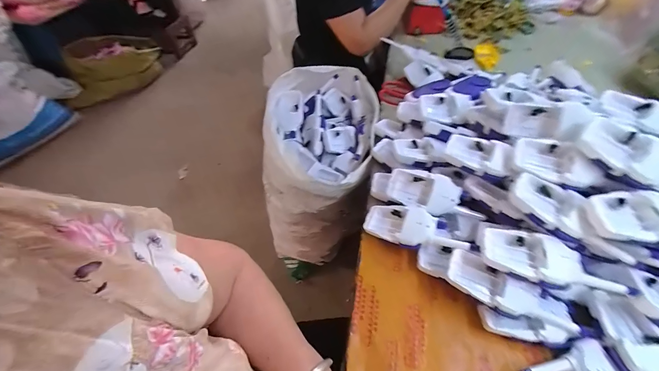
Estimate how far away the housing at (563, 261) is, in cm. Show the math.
Edges: (485, 262), (628, 287)
Real size ≈ 18.2 cm
Size in the image = √((628 - 485)² + (287 - 262)²) = 145 px
Focal length ≈ 290 px
Depth = focal length × real size / size in the image = 290 × 18.2 / 145 = 36.4 cm
